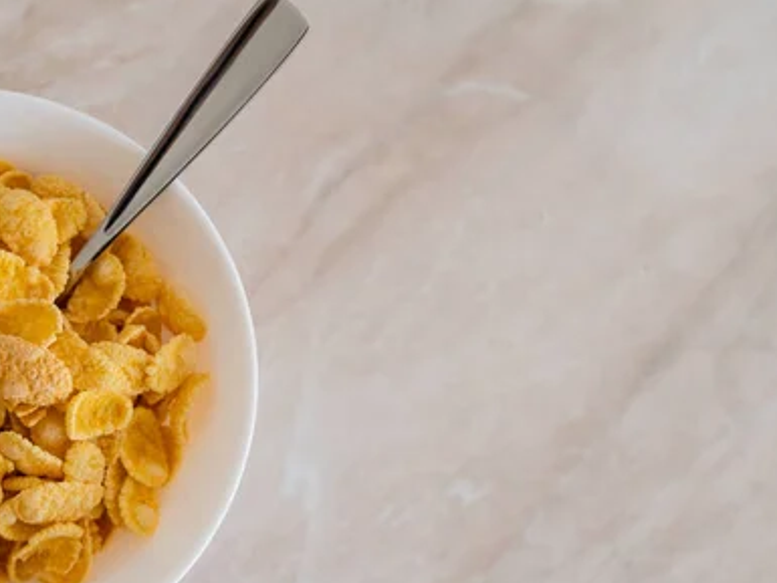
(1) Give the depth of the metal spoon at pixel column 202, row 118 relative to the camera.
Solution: 45.7 centimetres, roughly.
